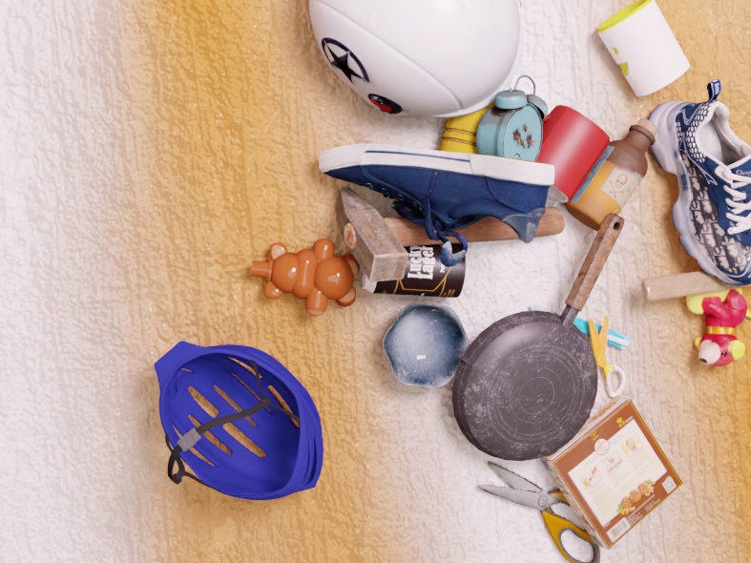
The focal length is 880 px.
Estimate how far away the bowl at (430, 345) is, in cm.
110.5
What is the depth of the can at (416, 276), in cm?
108.9
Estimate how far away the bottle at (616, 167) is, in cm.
116.0
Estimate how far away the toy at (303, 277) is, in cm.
106.6
